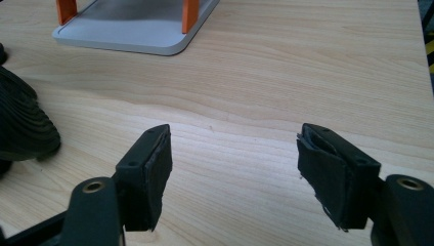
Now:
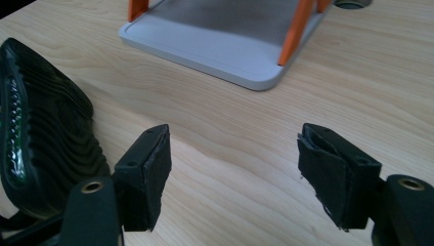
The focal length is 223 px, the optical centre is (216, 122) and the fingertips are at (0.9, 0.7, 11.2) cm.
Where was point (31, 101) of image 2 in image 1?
out of view
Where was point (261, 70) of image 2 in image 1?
[169, 39]
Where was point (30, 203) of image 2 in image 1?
out of view
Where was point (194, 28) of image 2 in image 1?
[119, 21]
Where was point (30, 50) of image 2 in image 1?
out of view
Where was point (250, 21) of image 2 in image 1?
[161, 9]
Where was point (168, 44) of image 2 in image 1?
[97, 36]
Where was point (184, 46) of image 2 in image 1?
[111, 35]
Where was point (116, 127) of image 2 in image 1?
[59, 102]
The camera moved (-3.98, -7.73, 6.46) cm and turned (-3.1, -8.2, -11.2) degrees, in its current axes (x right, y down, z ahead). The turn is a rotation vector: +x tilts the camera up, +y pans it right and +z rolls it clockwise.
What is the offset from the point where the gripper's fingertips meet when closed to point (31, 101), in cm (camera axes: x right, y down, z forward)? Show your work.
Match in image 1: out of view, so can't triangulate
Estimated depth ≈ 15.4 cm
Right of the camera = (x − centre x) × depth ÷ focal length = (31 − 216) × 15.4 ÷ 223 = -12.8 cm
Down from the camera = (y − centre y) × depth ÷ focal length = (101 − 122) × 15.4 ÷ 223 = -1.5 cm
Offset = (right, down, depth) − fingertips = (-12.8, -1.5, 15.4) − (0.9, 0.7, 11.2) = (-13.7, -2.2, 4.2) cm
Between the fingers? no
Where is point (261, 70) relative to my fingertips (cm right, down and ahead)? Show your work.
Match in image 1: (169, 39)
Lens distortion: small
Corrected for the turn = (169, 39) rotated by (3.1, 8.2, 11.2) degrees = (219, 22)
Parallax in y = 22 − 70 = -48 px
Pixels from centre = 22 − 122 = -100 px
Depth = (focal length × move down − pixels from centre × move ahead) ÷ parallax = (223 × (-7.73) − (-100) × 6.46) ÷ (-48) = (-1723.79 − (-646)) ÷ (-48) = -1077.79 ÷ (-48) = 22.5 cm
Right of the camera = (x − centre x) × depth ÷ focal length = (261 − 216) × 22.5 ÷ 223 = 4.5 cm
Down from the camera = (y − centre y) × depth ÷ focal length = (70 − 122) × 22.5 ÷ 223 = -5.2 cm
Offset = (right, down, depth) − fingertips = (4.5, -5.2, 22.5) − (0.9, 0.7, 11.2) = (3.6, -5.9, 11.3) cm
Between the fingers? no
